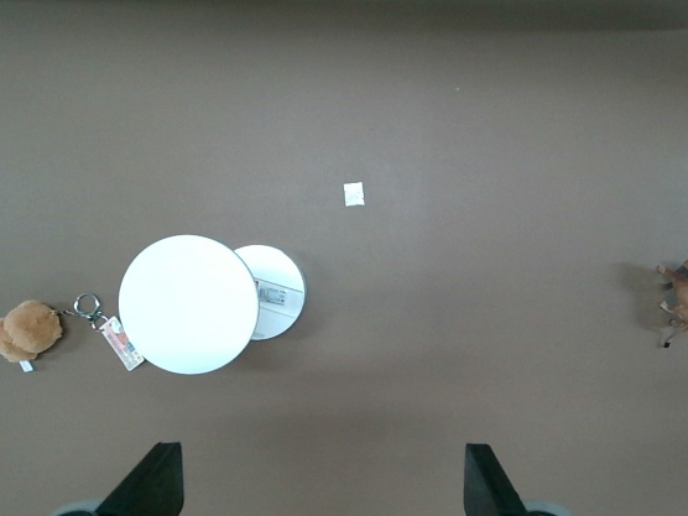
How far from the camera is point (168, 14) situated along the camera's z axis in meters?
0.623

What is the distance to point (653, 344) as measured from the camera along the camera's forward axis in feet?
2.081

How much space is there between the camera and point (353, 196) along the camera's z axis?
62.7 cm

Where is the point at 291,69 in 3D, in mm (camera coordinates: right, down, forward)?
(-67, -242, 626)

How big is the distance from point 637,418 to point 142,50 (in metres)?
0.817

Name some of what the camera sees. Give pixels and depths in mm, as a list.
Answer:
- small white scrap [355, 193]: 627 mm
- table [324, 496]: 624 mm

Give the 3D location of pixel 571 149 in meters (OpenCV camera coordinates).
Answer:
(0.302, -0.145, 0.633)

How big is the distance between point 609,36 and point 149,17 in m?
0.601

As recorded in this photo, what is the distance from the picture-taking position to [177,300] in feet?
1.315

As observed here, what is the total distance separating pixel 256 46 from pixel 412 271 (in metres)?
0.353

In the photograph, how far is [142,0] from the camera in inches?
24.50

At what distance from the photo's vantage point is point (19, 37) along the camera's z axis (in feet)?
2.033

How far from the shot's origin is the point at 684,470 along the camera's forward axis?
0.634 meters

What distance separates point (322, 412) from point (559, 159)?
46.0cm

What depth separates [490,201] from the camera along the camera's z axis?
2.069 feet
